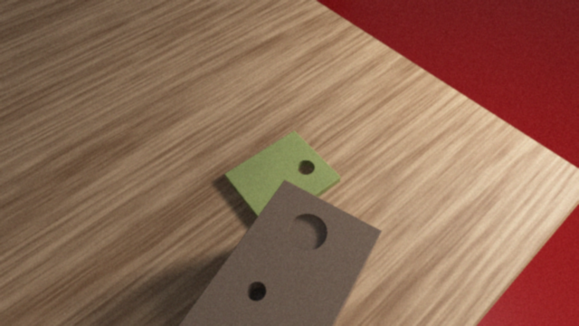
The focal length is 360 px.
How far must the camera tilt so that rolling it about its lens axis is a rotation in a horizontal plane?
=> roughly 33°
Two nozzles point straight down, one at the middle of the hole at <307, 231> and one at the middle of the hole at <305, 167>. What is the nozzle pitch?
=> roughly 3 inches
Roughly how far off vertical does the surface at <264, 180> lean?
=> roughly 90°
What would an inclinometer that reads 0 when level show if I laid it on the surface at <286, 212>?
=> roughly 0°
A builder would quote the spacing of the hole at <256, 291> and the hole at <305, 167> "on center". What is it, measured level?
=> roughly 5 inches
